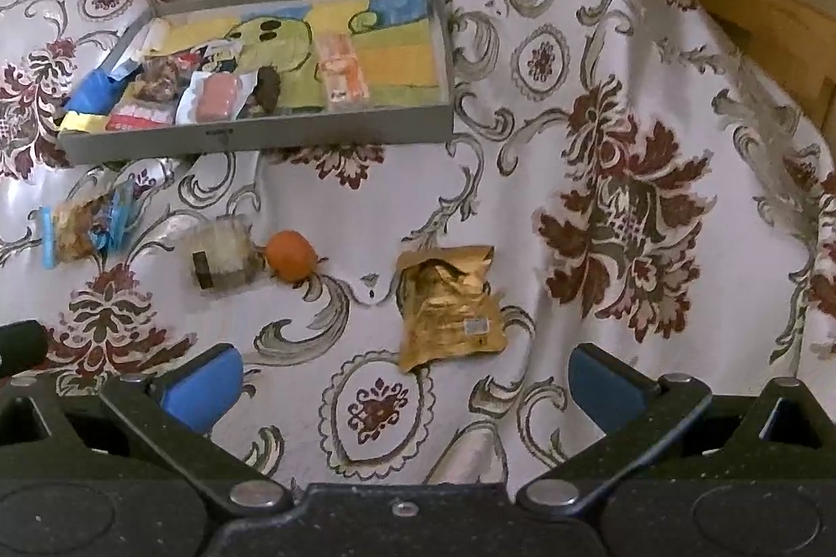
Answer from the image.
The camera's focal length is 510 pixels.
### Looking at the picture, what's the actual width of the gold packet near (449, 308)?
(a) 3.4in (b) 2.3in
(b)

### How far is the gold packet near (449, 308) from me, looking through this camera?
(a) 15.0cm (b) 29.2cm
(b)

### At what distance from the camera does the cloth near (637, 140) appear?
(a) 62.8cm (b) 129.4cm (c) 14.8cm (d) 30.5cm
(d)

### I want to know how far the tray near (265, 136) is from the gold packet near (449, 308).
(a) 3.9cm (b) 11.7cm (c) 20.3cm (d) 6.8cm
(c)

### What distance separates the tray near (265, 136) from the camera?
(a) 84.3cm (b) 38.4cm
(b)

